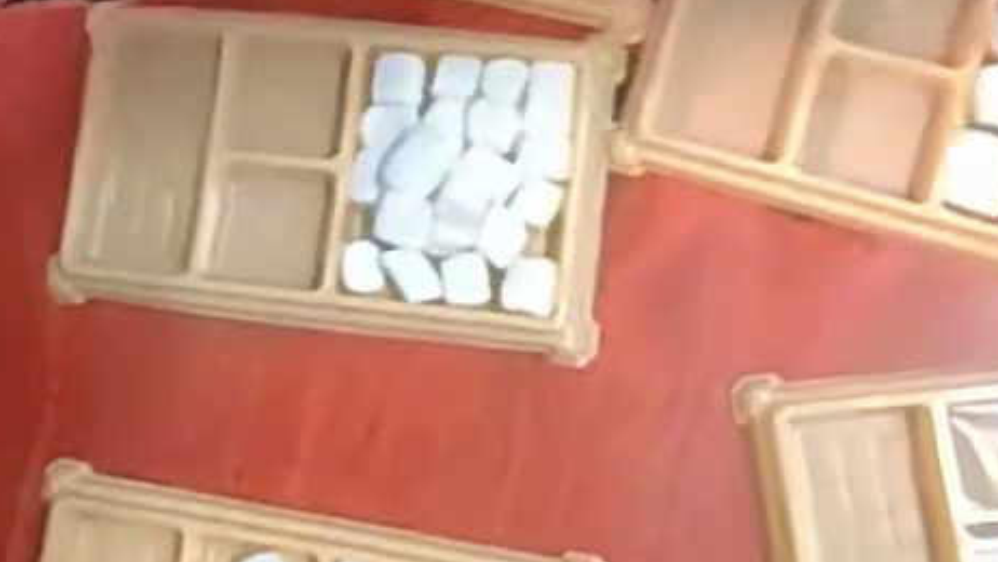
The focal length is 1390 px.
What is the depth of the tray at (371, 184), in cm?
34.5
